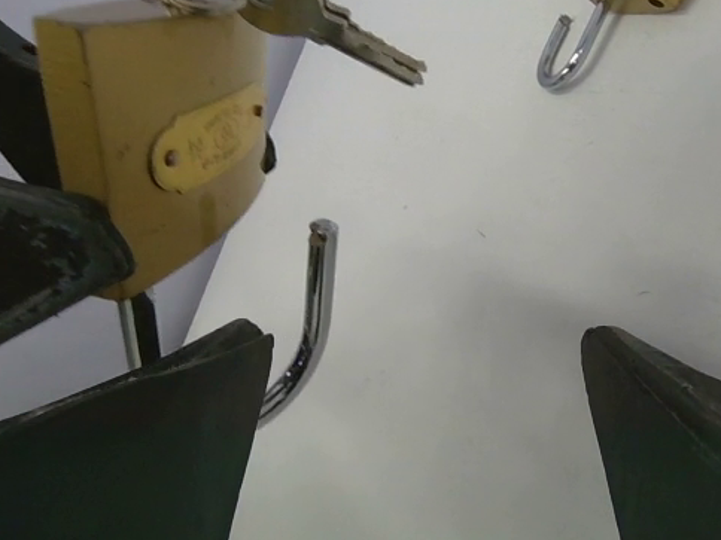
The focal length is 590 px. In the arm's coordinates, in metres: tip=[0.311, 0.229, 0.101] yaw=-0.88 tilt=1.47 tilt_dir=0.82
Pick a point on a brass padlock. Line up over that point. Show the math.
Brass padlock: at (154, 91)
Spot straight below the gripper: (423, 337)
Offset right in the picture ≈ 0.022 m (measured parallel to the ground, though from here the point appears left of the landing spot)
Offset up in the picture ≈ 0.018 m
Picture right, in the arm's axes = (cos(yaw), sin(yaw)) = (cos(-0.88), sin(-0.88)) = (0.637, -0.771)
Picture up, in the arm's axes = (-sin(yaw), cos(yaw)) = (0.771, 0.637)
Move = offset right × picture right + offset up × picture up = 0.022 × (0.637, -0.771) + 0.018 × (0.771, 0.637) = (0.028, -0.005) m
Goal = tip + move = (0.311, 0.229) + (0.028, -0.005) = (0.339, 0.224) m
Length of the move = √(0.028² + (-0.005)²) = 0.028 m
Already lined up (within 0.02 m)? 0.028 ≥ 0.02, so no
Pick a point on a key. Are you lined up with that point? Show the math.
Key: at (295, 9)
Spot straight below the gripper: (423, 337)
Offset right in the picture ≈ 0.036 m (measured parallel to the ground, though from here the point appears left of the landing spot)
Offset up in the picture ≈ 0.040 m
Picture right, in the arm's axes = (cos(yaw), sin(yaw)) = (cos(-0.88), sin(-0.88)) = (0.637, -0.771)
Picture up, in the arm's axes = (-sin(yaw), cos(yaw)) = (0.771, 0.637)
Move = offset right × picture right + offset up × picture up = 0.036 × (0.637, -0.771) + 0.040 × (0.771, 0.637) = (0.054, -0.002) m
Goal = tip + move = (0.311, 0.229) + (0.054, -0.002) = (0.365, 0.227) m
Length of the move = √(0.054² + (-0.002)²) = 0.054 m
Lined up (within 0.02 m)? 0.054 ≥ 0.02, so no
